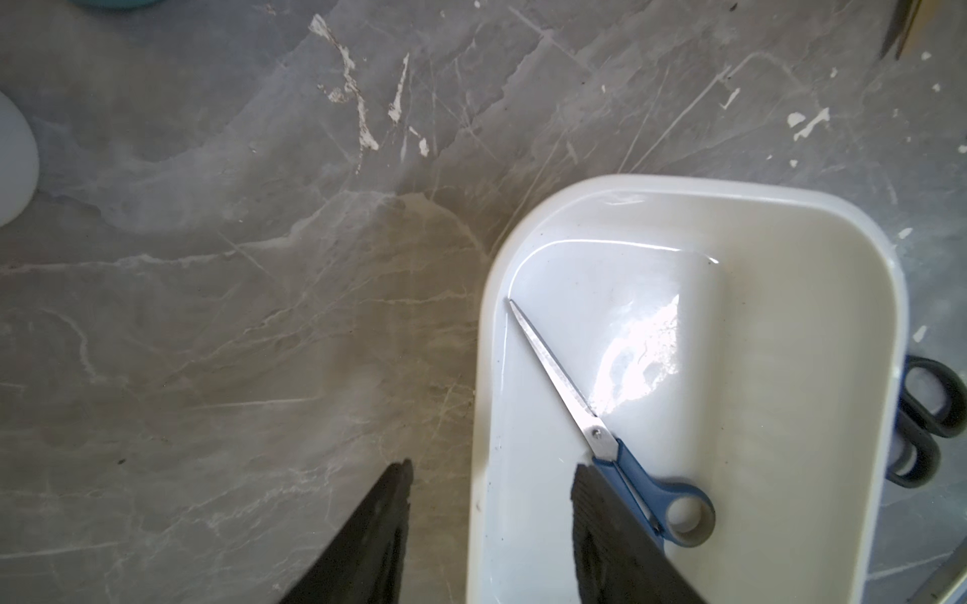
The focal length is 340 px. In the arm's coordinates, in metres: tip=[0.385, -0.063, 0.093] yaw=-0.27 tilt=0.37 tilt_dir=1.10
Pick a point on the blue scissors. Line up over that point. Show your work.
Blue scissors: pixel (616, 462)
Spot straight below the gripper: (474, 374)
Offset right in the image: about 0.079 m
Offset up in the image: about -0.051 m
Image right, in the arm's axes = (cos(yaw), sin(yaw)) = (cos(-0.27), sin(-0.27)) = (0.964, -0.267)
Image up, in the arm's axes = (-sin(yaw), cos(yaw)) = (0.267, 0.964)
Move = offset right * image right + offset up * image up = 0.079 * (0.964, -0.267) + (-0.051) * (0.267, 0.964) = (0.063, -0.070) m
Target = tip + move = (0.385, -0.063) + (0.063, -0.070) = (0.448, -0.133) m
Length of the move = sqrt(0.063^2 + (-0.070)^2) = 0.094 m
Already lined up (within 0.02 m)? 0.094 >= 0.02, so no
